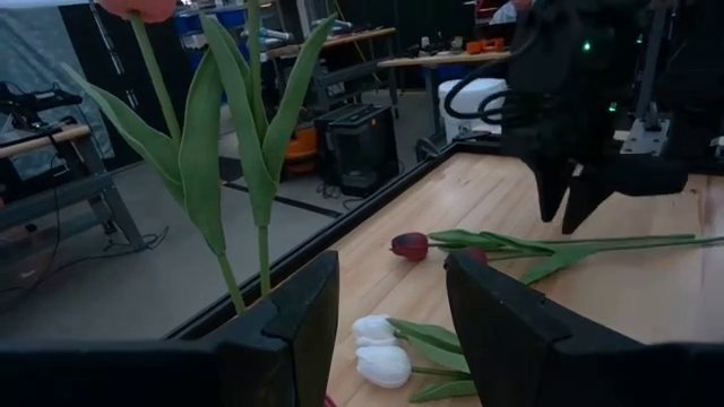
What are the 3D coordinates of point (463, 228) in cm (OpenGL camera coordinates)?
(13.6, -3.0, -50.5)

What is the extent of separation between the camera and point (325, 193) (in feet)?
8.78

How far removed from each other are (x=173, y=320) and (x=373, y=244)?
5.074 feet

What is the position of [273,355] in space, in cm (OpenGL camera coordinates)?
(-1.3, -2.1, -5.1)

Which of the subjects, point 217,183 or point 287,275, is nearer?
point 217,183

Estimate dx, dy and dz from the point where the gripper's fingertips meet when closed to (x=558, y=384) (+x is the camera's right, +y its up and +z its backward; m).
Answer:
(0.020, -0.009, 0.053)

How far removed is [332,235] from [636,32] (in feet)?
1.31

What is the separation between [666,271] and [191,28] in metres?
5.61

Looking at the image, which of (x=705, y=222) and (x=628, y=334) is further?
(x=705, y=222)

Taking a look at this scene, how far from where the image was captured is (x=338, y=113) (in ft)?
8.84

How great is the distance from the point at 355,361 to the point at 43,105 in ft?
8.77

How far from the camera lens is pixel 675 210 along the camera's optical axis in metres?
0.46

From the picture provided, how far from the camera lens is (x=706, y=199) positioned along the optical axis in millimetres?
466

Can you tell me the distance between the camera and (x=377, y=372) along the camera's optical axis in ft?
0.99

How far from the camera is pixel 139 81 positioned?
12.544 ft

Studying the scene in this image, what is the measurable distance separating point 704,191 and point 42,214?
9.344 feet

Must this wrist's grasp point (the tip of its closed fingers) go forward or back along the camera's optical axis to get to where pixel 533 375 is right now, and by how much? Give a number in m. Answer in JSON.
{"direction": "back", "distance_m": 0.047}

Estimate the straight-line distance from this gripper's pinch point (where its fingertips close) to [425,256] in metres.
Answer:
0.36

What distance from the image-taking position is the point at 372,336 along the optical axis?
1.102 feet

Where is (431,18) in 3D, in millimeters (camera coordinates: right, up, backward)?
(616, 1727, -3339)

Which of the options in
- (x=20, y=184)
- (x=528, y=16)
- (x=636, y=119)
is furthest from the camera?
(x=20, y=184)

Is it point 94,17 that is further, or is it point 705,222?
point 94,17

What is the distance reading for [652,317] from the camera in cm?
32.4

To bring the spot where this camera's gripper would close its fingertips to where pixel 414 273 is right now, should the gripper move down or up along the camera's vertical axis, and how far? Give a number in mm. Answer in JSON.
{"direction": "down", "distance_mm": 60}

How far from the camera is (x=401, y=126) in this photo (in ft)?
12.04

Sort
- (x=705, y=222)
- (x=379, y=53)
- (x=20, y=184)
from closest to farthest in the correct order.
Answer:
(x=705, y=222) → (x=20, y=184) → (x=379, y=53)

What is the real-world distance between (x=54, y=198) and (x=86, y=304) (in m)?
0.70
